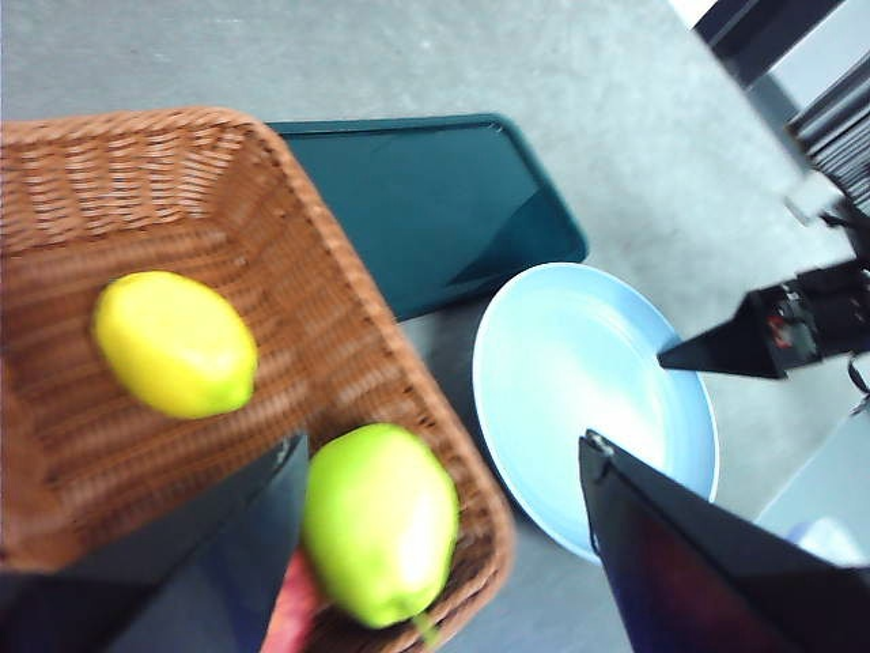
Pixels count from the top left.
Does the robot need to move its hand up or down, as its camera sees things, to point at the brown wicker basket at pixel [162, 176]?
Up.
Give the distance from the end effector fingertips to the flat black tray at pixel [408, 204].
13.9 in.
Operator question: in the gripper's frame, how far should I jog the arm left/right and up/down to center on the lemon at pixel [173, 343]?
Left 4.7 in, down 1.2 in.
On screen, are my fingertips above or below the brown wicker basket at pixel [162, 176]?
Below.
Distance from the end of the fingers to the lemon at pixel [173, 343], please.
7.2 in.
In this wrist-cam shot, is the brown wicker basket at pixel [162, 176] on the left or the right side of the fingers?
Left.
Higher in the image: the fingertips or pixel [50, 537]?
The fingertips.
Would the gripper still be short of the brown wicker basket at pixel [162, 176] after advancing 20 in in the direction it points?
No.
